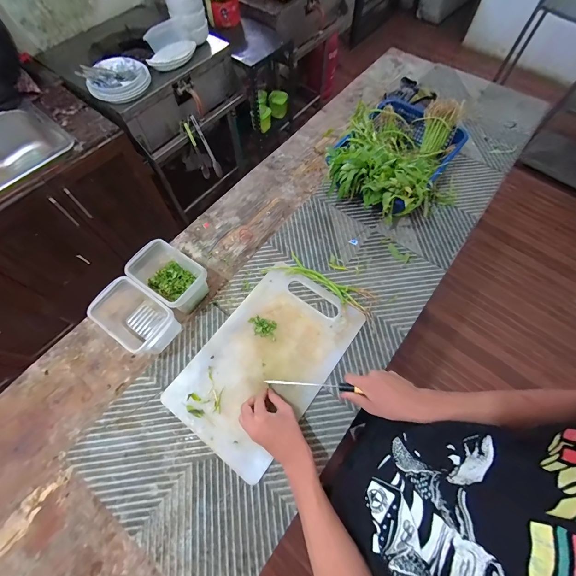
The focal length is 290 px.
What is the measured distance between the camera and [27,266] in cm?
113.6

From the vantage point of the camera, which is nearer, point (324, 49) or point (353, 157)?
point (353, 157)

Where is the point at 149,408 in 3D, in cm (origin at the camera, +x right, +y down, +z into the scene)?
(-27.9, 24.3, 58.4)

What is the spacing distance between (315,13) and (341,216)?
1.399 metres

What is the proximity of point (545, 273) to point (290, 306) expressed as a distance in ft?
6.601

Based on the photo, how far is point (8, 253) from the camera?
106.7 centimetres

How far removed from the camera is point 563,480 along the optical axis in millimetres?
244

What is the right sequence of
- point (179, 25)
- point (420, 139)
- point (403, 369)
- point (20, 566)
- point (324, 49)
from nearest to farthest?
point (20, 566)
point (420, 139)
point (179, 25)
point (403, 369)
point (324, 49)

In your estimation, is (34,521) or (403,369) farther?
(403,369)

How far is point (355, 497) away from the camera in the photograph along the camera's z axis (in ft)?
1.501

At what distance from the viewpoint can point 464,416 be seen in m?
0.446

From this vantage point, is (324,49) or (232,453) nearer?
(232,453)

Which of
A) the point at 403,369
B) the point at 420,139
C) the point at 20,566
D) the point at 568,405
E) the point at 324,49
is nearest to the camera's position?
the point at 568,405

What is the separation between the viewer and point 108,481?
20.86 inches

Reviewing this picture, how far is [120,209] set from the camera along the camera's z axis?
1209 mm

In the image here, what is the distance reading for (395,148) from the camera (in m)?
0.793

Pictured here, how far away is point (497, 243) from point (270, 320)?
1925mm

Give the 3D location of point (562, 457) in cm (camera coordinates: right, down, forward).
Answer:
(24.7, 15.3, 26.2)

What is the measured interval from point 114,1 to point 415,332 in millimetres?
2109

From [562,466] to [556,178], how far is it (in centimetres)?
265.4

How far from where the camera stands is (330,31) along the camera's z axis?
5.057 ft

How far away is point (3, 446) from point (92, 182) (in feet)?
2.904

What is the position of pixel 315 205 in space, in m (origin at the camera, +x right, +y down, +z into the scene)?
(0.076, -0.223, 0.789)
